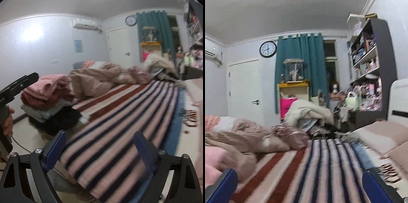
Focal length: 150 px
Input: does the dark bookshelf seen at (373,67) sit closer to the lens than the wall clock seen at (267,48) does
Write 1 for yes and 0 for no.
Output: 1
Input: So how far away from us is the white door seen at (245,91) in this picture in m? Use a full sentence.
Output: The camera depth at the white door seen at (245,91) is 3.39 m.
Input: What's the depth to the teal curtain seen at (313,59) in m? Use a full sentence.
Output: The distance between the lens and the teal curtain seen at (313,59) is 3.18 m.
